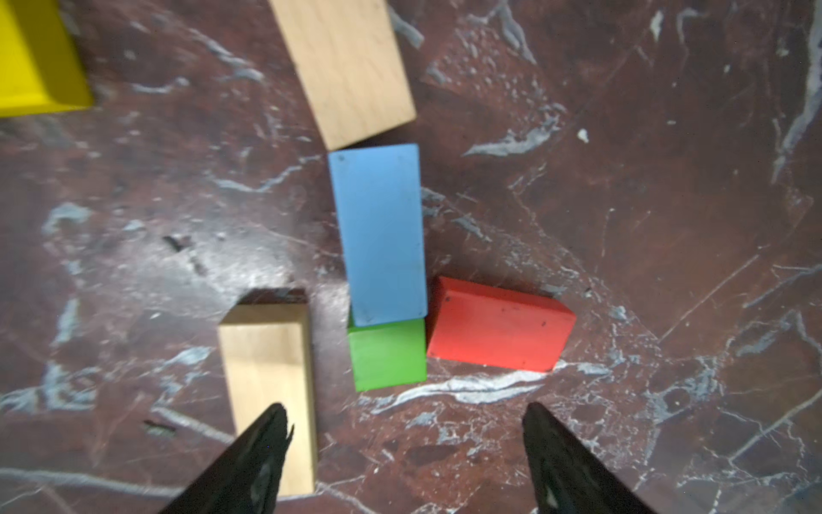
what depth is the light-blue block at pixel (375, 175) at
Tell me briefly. I'd say 94mm.
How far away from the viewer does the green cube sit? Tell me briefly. I'd say 116mm.
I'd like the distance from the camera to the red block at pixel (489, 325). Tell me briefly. Looks like 119mm.
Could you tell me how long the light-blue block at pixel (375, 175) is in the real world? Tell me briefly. Estimated 60mm.
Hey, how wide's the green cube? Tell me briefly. It's about 30mm across.
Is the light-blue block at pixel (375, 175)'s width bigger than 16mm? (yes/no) Yes
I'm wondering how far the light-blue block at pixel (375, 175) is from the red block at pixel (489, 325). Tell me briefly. Somewhere around 73mm.
